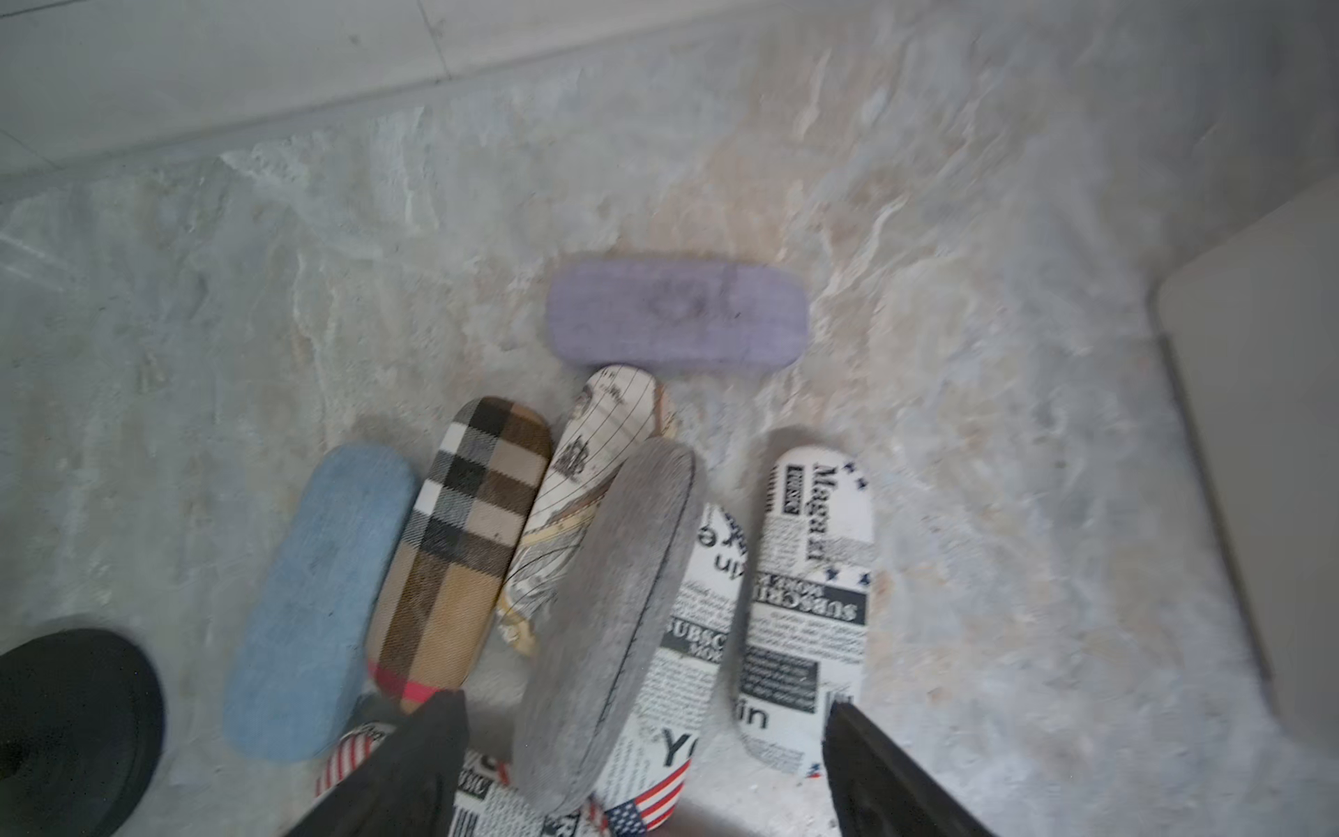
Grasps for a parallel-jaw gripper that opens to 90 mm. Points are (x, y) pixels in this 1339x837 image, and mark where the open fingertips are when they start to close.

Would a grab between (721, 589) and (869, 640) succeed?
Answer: Yes

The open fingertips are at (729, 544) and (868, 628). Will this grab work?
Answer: Yes

